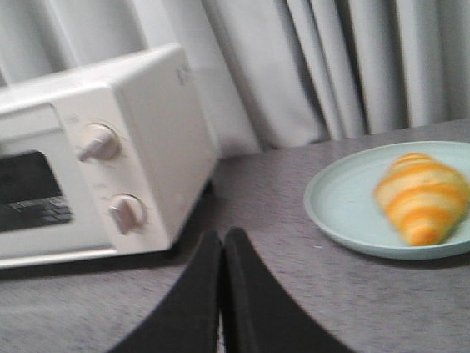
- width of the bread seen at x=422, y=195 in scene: 8.0 centimetres
